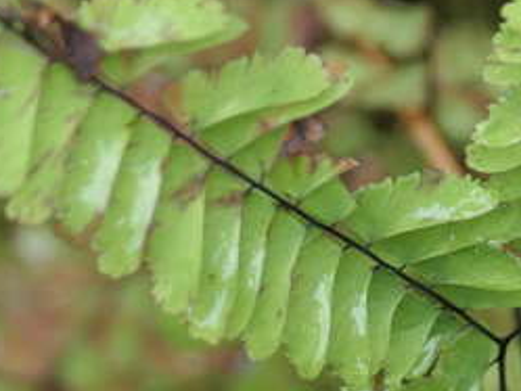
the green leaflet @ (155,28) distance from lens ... 8 in
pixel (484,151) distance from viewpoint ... 8 in
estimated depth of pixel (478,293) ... 9 in
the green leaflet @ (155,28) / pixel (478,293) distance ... 2 in
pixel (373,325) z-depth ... 9 in
